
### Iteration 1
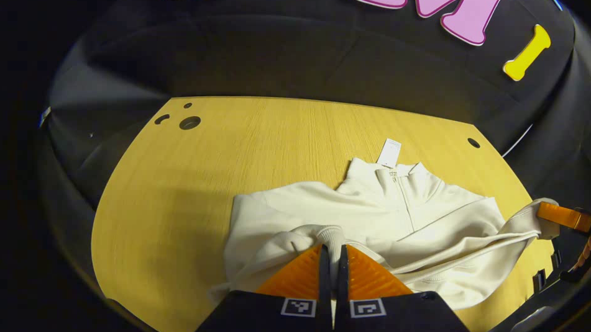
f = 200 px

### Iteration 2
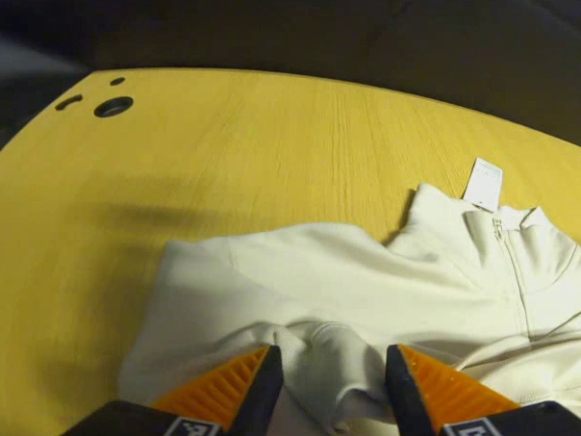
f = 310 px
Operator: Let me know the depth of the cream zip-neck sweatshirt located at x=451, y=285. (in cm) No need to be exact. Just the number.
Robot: 20
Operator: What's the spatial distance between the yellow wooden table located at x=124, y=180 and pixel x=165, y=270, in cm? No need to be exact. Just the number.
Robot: 12
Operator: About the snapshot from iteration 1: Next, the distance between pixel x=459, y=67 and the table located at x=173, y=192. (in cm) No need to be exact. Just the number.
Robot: 69
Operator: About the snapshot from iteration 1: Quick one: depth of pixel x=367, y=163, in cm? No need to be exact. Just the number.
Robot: 35
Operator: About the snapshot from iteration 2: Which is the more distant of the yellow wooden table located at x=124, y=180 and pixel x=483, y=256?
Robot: yellow wooden table located at x=124, y=180
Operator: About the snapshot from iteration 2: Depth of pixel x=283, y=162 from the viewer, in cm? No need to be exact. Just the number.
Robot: 28
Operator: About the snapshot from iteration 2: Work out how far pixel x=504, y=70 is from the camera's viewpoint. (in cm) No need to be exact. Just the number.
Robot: 31
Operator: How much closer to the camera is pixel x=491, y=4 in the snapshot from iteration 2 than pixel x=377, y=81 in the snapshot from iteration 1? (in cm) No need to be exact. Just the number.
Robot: 19
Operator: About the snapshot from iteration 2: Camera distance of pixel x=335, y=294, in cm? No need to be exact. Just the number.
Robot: 20
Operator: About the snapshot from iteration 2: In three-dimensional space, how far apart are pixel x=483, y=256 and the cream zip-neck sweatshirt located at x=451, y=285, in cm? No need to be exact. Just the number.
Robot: 5
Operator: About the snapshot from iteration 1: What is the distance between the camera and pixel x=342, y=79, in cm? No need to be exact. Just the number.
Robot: 43
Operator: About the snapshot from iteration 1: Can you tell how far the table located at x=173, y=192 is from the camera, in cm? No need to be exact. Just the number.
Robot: 30
